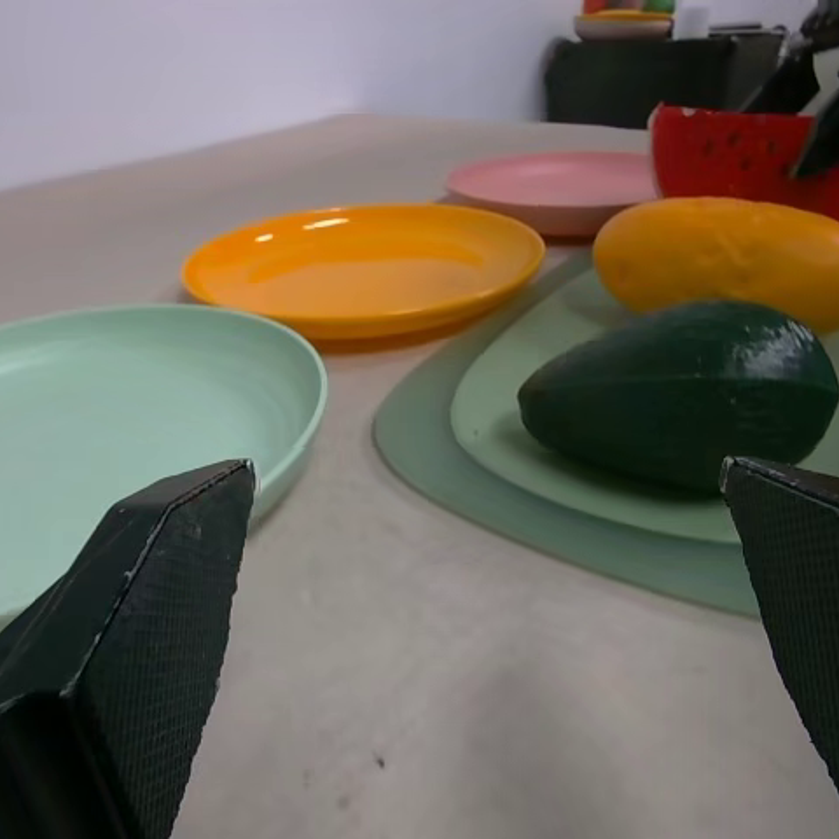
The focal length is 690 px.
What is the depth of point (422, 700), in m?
0.15
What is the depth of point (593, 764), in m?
0.14
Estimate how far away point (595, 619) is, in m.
0.17
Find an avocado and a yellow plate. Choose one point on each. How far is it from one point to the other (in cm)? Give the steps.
Avocado: pixel (700, 383), depth ~ 17.6 cm
Yellow plate: pixel (385, 270), depth ~ 38.3 cm
Difference in the image plane ~ 12.0 cm
Depth difference = 38.3 - 17.6 = 20.7 cm
Distance = sqrt(difference in the image plane**2 + depth difference**2) = sqrt(12.0**2 + 20.7**2) = 23.9 cm
